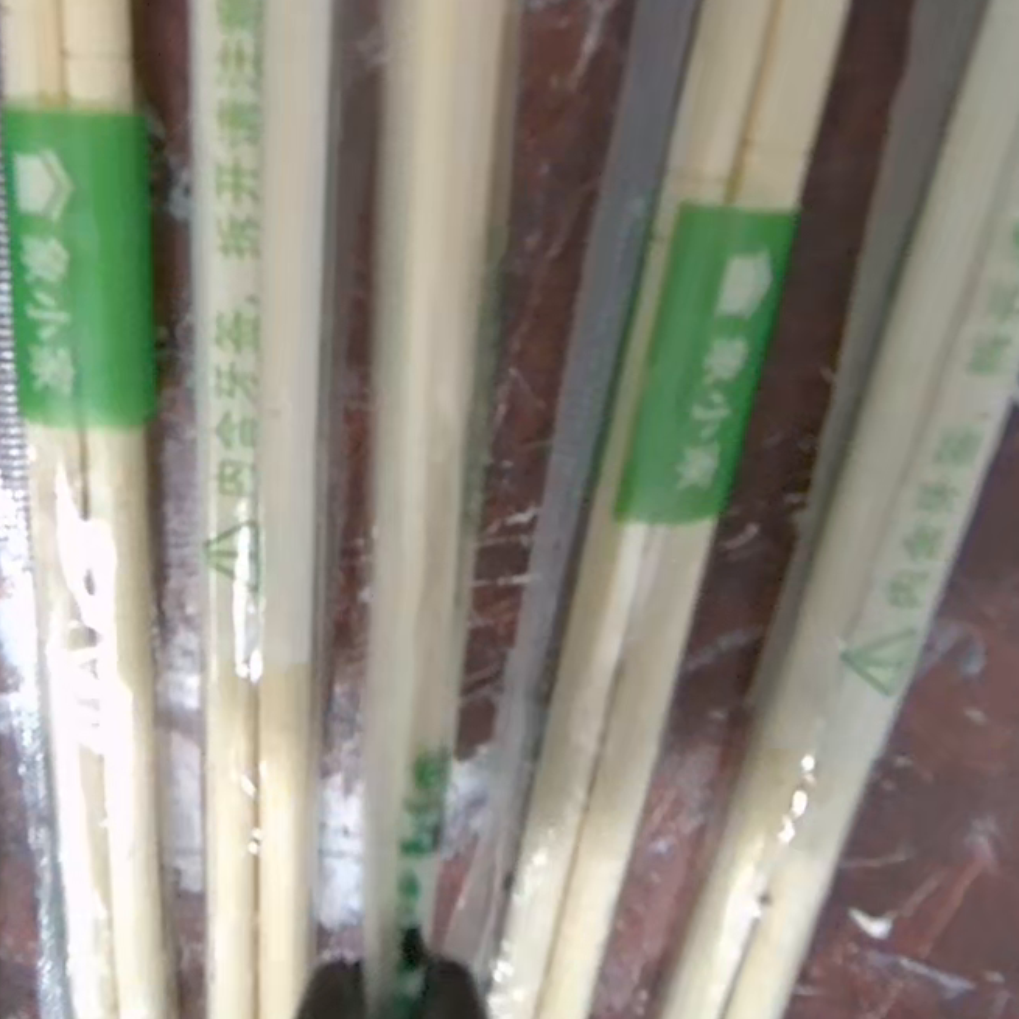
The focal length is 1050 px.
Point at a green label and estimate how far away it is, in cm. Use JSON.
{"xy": [67, 150], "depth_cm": 9.0}
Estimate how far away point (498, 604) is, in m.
0.11
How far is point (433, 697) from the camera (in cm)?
10.5
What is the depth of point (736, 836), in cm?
10.8
